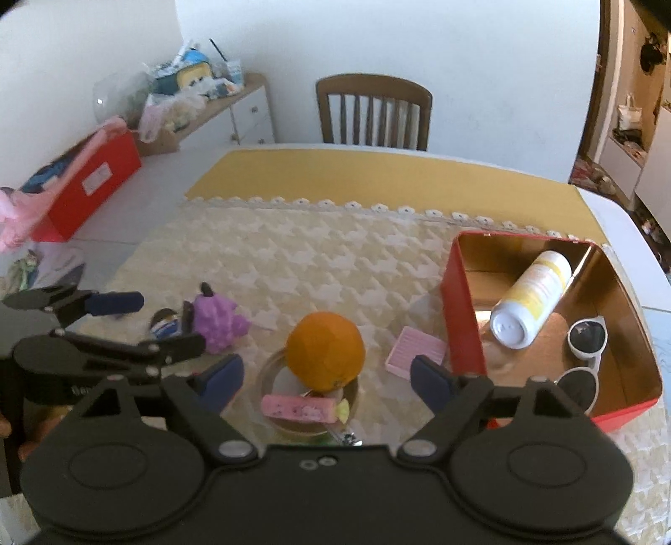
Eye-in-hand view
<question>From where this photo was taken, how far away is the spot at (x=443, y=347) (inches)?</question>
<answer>9.8 inches.</answer>
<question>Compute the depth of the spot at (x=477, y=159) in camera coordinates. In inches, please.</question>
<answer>Maybe 42.4 inches.</answer>
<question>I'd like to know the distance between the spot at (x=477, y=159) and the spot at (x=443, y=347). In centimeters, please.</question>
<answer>I get 111.8 centimeters.</answer>
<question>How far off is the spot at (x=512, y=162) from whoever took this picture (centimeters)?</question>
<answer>Looks like 103.5 centimeters.</answer>
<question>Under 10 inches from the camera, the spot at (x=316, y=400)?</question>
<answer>yes</answer>
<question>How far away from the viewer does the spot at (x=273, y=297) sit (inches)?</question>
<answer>12.2 inches from the camera.</answer>
